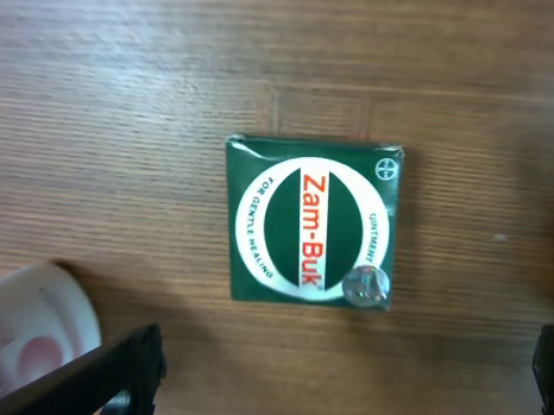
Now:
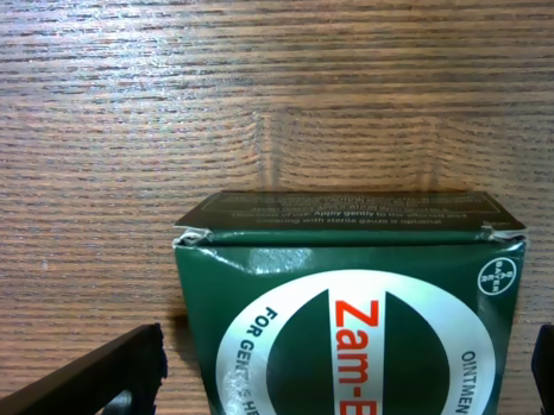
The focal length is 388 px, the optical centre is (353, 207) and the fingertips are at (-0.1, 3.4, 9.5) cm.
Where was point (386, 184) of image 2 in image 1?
[340, 135]
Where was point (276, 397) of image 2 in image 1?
[268, 236]
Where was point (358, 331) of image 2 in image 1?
[314, 194]
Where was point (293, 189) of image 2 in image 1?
[288, 133]
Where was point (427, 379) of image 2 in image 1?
[350, 229]
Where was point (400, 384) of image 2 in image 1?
[335, 231]
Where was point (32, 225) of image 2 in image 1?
[134, 144]
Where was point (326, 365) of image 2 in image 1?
[296, 215]
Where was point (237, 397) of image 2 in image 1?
[246, 235]
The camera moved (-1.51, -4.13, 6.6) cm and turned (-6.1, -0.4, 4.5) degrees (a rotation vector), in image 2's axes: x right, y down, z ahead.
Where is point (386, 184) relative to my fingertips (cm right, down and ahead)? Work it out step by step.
Same point in image 1: (340, 135)
Lens distortion: small
With the camera's turn undone = (340, 135) rotated by (6.1, 0.4, -4.5) degrees = (335, 92)
Parallax in y = 92 - 184 = -92 px
Pixels from centre = 92 - 207 = -115 px
Depth = (focal length * move down - pixels from centre * move ahead) / parallax = (388 * (-4.13) - (-115) * 6.6) / (-92) = (-1602.44 - (-759)) / (-92) = -843.44 / (-92) = 9.2 cm
Right of the camera = (x - centre x) * depth / focal length = (386 - 353) * 9.2 / 388 = 0.8 cm
Down from the camera = (y - centre y) * depth / focal length = (184 - 207) * 9.2 / 388 = -0.5 cm
Offset = (right, down, depth) - fingertips = (0.8, -0.5, 9.2) - (-0.1, 3.4, 9.5) = (0.9, -3.9, -0.3) cm
Between the fingers? no
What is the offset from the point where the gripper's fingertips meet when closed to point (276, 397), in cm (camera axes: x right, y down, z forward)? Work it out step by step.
Same point in image 1: (268, 236)
Lens distortion: small
With the camera's turn undone = (268, 236) rotated by (6.1, 0.4, -4.5) degrees = (272, 201)
Parallax in y = 201 - 397 = -196 px
Pixels from centre = 201 - 207 = -6 px
Depth = (focal length * move down - pixels from centre * move ahead) / parallax = (388 * (-4.13) - (-6) * 6.6) / (-196) = (-1602.44 - (-39.6)) / (-196) = -1562.84 / (-196) = 8.0 cm
Right of the camera = (x - centre x) * depth / focal length = (276 - 353) * 8.0 / 388 = -1.6 cm
Down from the camera = (y - centre y) * depth / focal length = (397 - 207) * 8.0 / 388 = 3.9 cm
Offset = (right, down, depth) - fingertips = (-1.6, 3.9, 8.0) - (-0.1, 3.4, 9.5) = (-1.5, 0.5, -1.5) cm
Between the fingers? yes
